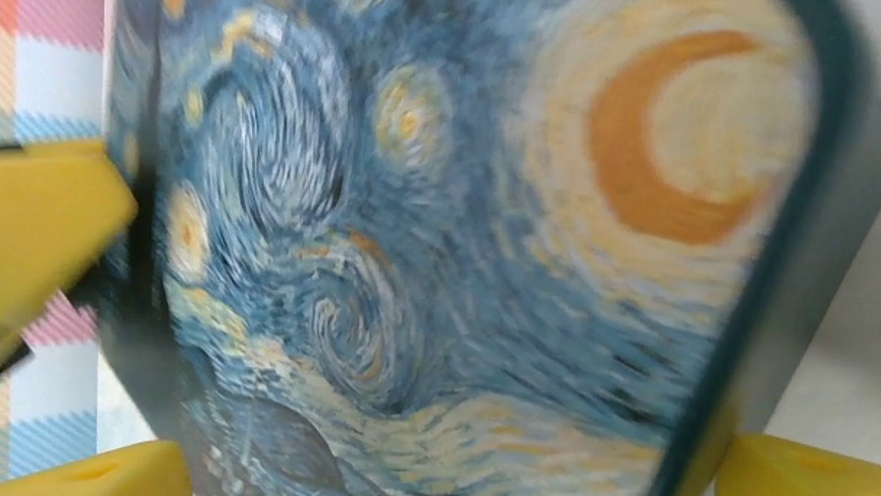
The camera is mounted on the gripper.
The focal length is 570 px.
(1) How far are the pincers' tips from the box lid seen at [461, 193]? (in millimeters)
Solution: 47
